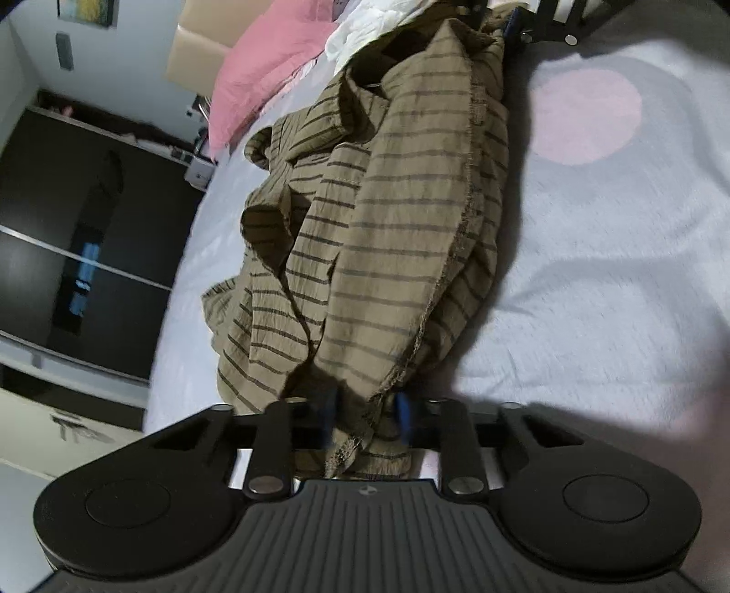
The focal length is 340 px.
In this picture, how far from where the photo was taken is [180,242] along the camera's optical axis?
1987 millimetres

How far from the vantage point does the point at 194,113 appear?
1.599m

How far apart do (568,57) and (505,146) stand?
8.2 centimetres

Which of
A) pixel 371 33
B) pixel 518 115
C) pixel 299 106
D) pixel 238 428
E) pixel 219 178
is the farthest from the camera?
pixel 219 178

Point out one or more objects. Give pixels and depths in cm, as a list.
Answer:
- large pink circle (588,116): 11.3 cm
- bed sheet (593,297): 10.1 cm
- pink pillow (269,68): 68.9 cm

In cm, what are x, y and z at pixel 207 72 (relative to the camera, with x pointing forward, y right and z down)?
(113.9, -73.9, -105.0)

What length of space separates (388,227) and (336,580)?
0.363ft

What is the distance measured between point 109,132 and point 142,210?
665mm

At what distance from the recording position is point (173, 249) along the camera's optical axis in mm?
1963

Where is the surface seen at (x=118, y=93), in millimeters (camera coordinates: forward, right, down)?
(1367, -1587, -1331)

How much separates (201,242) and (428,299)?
930 millimetres

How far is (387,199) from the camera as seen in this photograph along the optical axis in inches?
4.89

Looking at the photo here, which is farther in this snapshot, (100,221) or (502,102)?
(100,221)

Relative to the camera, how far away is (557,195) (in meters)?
0.120

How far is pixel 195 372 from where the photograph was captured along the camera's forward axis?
506mm

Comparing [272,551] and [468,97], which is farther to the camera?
[468,97]

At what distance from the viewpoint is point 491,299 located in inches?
5.28

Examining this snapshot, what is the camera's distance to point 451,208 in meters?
0.113
